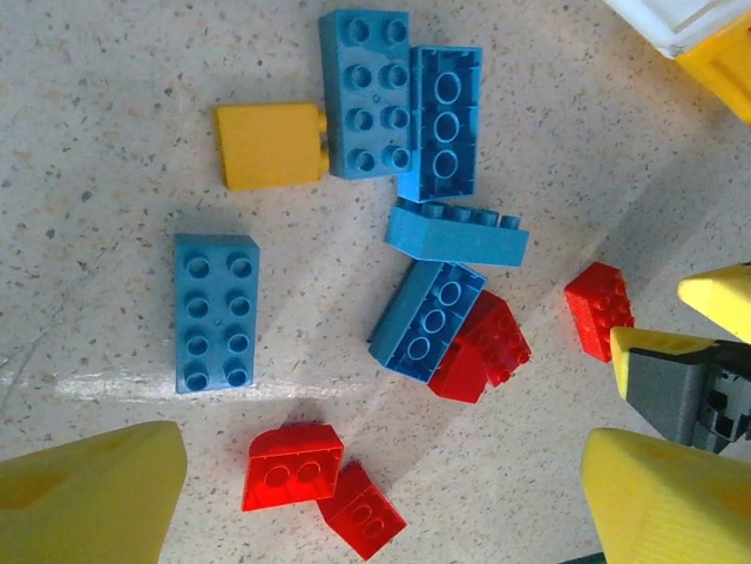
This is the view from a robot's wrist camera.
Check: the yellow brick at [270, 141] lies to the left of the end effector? yes
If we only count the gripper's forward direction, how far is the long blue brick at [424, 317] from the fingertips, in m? 0.129 m
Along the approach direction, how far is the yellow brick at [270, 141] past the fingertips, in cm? 11.3 cm
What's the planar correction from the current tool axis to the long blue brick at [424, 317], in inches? right 0.8 in; down 1.9 in
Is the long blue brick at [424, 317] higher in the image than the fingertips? yes
